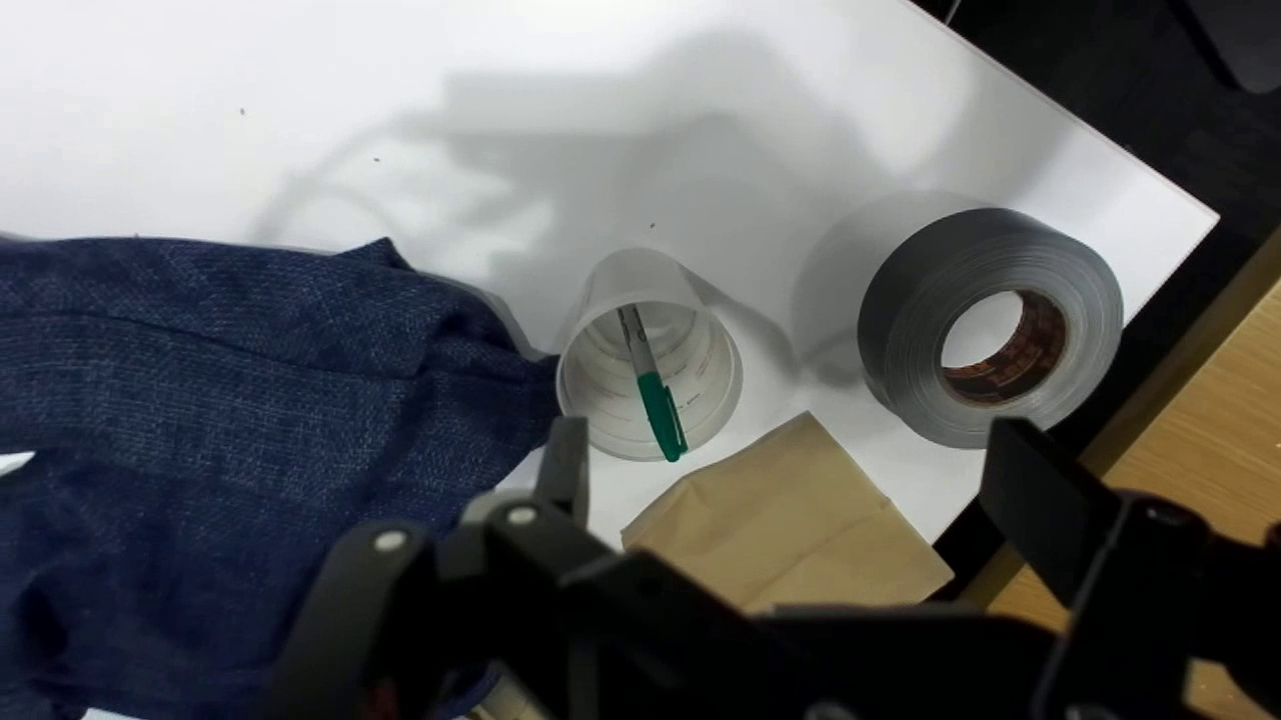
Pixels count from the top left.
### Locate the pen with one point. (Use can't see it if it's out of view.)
x=662, y=410

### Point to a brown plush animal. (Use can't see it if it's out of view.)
can't see it

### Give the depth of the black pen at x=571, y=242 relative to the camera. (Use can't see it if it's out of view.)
can't see it

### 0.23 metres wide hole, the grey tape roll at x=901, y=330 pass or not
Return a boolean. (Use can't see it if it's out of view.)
true

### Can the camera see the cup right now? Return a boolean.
true

